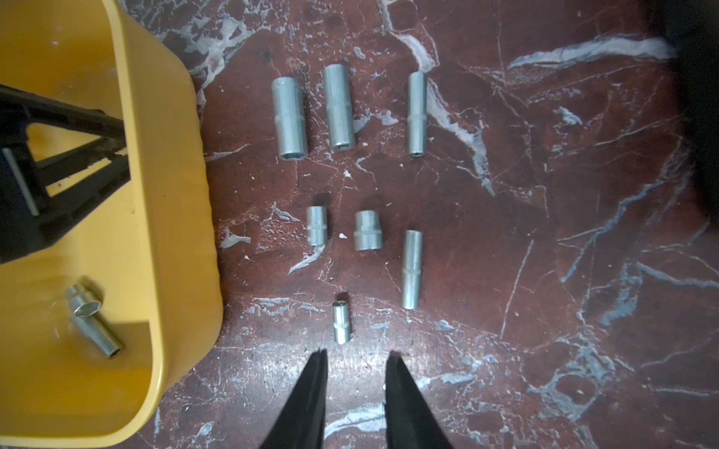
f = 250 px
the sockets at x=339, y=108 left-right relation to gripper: left
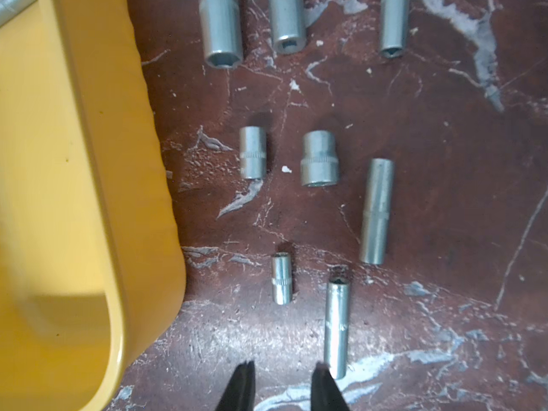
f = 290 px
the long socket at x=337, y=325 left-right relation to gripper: right
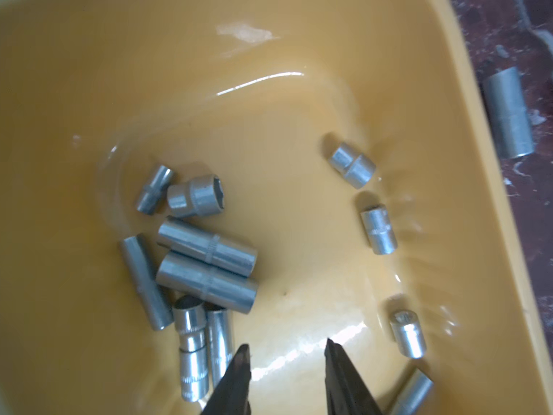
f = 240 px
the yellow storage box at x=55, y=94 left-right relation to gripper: left
